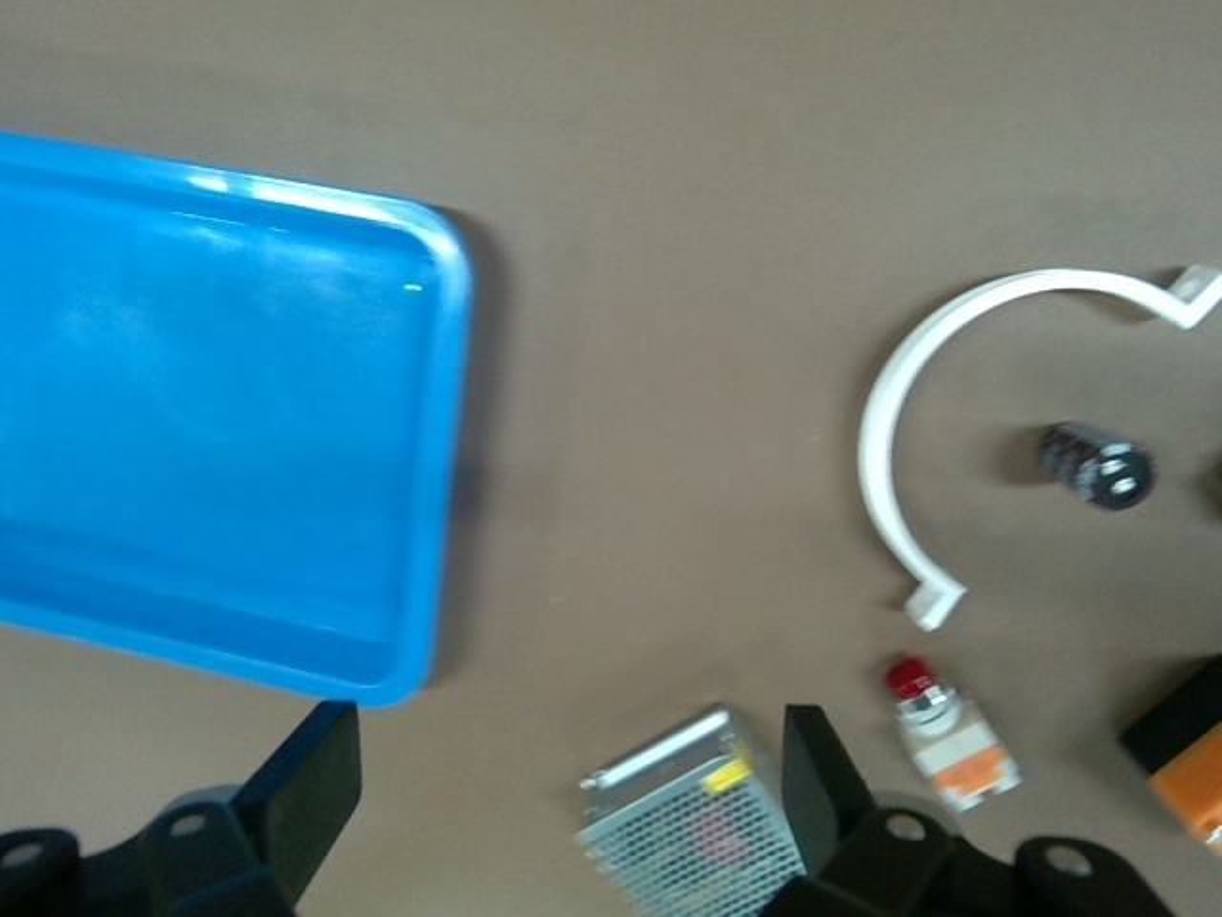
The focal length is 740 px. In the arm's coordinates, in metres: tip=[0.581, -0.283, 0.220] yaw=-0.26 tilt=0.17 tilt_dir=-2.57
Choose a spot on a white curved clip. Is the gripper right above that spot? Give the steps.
White curved clip: at (1194, 295)
Where the gripper would land: (647, 494)
Offset right in the image ≈ 0.235 m
Offset up in the image ≈ 0.094 m
Image right, in the arm's axes = (cos(yaw), sin(yaw)) = (cos(-0.26), sin(-0.26)) = (0.966, -0.257)
Image up, in the arm's axes = (-sin(yaw), cos(yaw)) = (0.257, 0.966)
Move = offset right * image right + offset up * image up = 0.235 * (0.966, -0.257) + 0.094 * (0.257, 0.966) = (0.251, 0.030) m
Target = tip + move = (0.581, -0.283) + (0.251, 0.030) = (0.832, -0.253) m
Length of the move = sqrt(0.251^2 + 0.030^2) = 0.253 m
Lined up (within 0.02 m)? 0.253 >= 0.02, so no
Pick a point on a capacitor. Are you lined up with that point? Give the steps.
Capacitor: at (1096, 463)
Where the gripper would land: (647, 494)
Offset right in the image ≈ 0.193 m
Offset up in the image ≈ 0.026 m
Image right, in the arm's axes = (cos(yaw), sin(yaw)) = (cos(-0.26), sin(-0.26)) = (0.966, -0.257)
Image up, in the arm's axes = (-sin(yaw), cos(yaw)) = (0.257, 0.966)
Move = offset right * image right + offset up * image up = 0.193 * (0.966, -0.257) + 0.026 * (0.257, 0.966) = (0.193, -0.024) m
Target = tip + move = (0.581, -0.283) + (0.193, -0.024) = (0.774, -0.307) m
Length of the move = sqrt(0.193^2 + (-0.024)^2) = 0.194 m
Lined up (within 0.02 m)? 0.194 >= 0.02, so no
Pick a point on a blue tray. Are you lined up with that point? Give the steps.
Blue tray: at (231, 344)
Where the gripper would land: (647, 494)
Offset right in the image ≈ -0.218 m
Offset up in the image ≈ 0.081 m
Image right, in the arm's axes = (cos(yaw), sin(yaw)) = (cos(-0.26), sin(-0.26)) = (0.966, -0.257)
Image up, in the arm's axes = (-sin(yaw), cos(yaw)) = (0.257, 0.966)
Move = offset right * image right + offset up * image up = -0.218 * (0.966, -0.257) + 0.081 * (0.257, 0.966) = (-0.190, 0.134) m
Target = tip + move = (0.581, -0.283) + (-0.190, 0.134) = (0.391, -0.149) m
Length of the move = sqrt((-0.190)^2 + 0.134^2) = 0.232 m
Lined up (within 0.02 m)? 0.232 >= 0.02, so no
